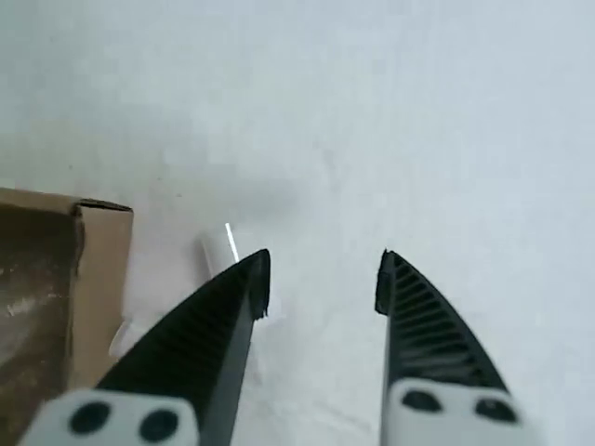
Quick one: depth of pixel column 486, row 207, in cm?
It's 18.8cm away.

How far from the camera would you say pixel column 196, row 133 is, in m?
Roughly 0.186m from the viewpoint.

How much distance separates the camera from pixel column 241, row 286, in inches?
4.8in from the camera.

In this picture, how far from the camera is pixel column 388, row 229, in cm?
Maybe 18.4cm.

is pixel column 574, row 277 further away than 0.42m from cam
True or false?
false

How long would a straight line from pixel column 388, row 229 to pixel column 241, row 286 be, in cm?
Best guess: 8.5cm.

